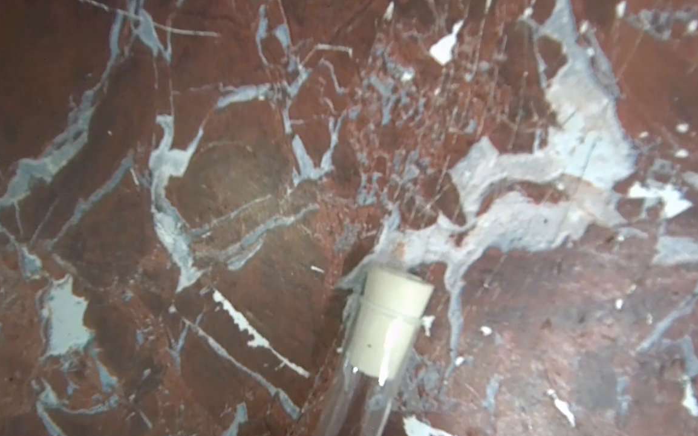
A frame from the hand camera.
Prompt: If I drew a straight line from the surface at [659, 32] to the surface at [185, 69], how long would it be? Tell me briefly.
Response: About 109 millimetres apart.

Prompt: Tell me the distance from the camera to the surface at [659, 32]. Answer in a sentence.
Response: I'd say 105 millimetres.

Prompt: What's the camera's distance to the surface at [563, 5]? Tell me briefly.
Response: Estimated at 105 millimetres.

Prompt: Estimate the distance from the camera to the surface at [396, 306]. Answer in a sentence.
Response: The surface at [396, 306] sits about 88 millimetres away.

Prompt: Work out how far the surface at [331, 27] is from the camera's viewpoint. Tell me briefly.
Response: Roughly 105 millimetres.

